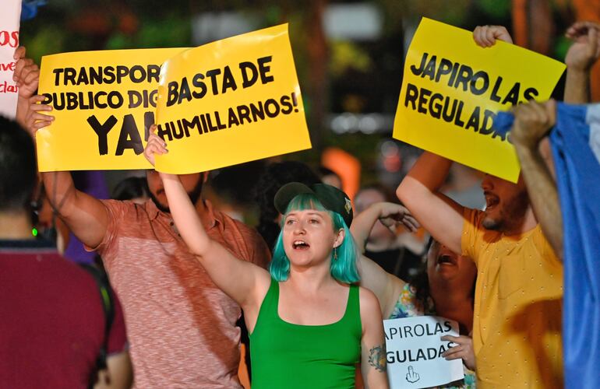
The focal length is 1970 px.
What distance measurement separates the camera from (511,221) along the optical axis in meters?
7.93

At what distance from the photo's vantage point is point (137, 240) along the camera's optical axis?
828cm

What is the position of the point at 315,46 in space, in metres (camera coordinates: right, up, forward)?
(0.26, 2.50, 33.14)

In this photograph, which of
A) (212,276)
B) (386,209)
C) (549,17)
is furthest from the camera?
(549,17)

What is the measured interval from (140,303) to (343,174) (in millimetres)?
13847

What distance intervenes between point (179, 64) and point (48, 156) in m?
0.77

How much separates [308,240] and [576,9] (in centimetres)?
1392

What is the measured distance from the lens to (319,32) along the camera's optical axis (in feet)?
109

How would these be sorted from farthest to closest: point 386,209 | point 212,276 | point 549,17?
point 549,17 → point 386,209 → point 212,276

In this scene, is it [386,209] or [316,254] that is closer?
[316,254]

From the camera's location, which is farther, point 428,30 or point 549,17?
point 549,17

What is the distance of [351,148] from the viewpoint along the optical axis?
4056 cm

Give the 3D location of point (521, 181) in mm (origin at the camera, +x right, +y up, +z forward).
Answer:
(908, 53, 8072)

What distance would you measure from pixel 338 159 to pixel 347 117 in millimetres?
21895

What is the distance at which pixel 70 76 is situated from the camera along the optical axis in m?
8.50

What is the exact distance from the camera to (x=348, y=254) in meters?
8.08

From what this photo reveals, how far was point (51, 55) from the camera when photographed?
28.1 feet

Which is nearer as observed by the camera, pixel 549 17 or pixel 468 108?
pixel 468 108

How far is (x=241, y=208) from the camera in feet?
43.6

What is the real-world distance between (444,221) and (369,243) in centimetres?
407

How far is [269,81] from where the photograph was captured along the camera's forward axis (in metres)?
7.98

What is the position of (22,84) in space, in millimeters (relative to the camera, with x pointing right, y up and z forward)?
(-1190, 472, 8439)

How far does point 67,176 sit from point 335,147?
98.1 ft
